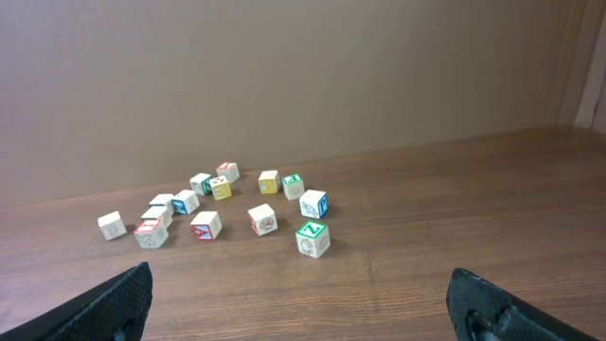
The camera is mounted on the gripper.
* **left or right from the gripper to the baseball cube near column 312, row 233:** Right.
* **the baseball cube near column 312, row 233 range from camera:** 0.37 metres.
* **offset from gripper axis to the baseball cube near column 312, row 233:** 0.01 metres to the right, then 0.15 metres down.
